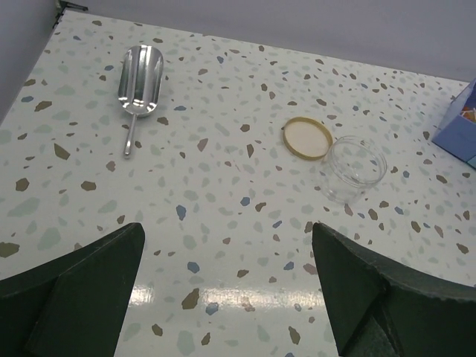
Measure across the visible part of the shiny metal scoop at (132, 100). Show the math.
Actual size ≈ 5.4 cm
Opposite edges: (118, 98), (156, 105)
Size in the image = √((156 - 118)² + (105 - 98)²) = 39 px
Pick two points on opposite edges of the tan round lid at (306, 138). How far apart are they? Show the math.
Actual size ≈ 8.1 cm
Opposite edges: (285, 125), (326, 151)
Size in the image = √((326 - 285)² + (151 - 125)²) = 49 px
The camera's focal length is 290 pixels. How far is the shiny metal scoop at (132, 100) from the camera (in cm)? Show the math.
Distance from the camera = focal length · actual size / size in the image = 290 · 5.4 / 39 = 40.2 cm
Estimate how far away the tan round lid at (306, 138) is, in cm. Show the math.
Distance from the camera = focal length · actual size / size in the image = 290 · 8.1 / 49 = 47.9 cm
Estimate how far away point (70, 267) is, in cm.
8.7
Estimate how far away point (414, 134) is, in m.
0.56
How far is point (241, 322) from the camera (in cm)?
32.4
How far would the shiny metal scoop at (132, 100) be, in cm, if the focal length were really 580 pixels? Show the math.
Distance from the camera = focal length · actual size / size in the image = 580 · 5.4 / 39 = 80.3 cm
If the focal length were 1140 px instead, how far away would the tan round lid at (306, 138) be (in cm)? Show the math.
Distance from the camera = focal length · actual size / size in the image = 1140 · 8.1 / 49 = 188.4 cm
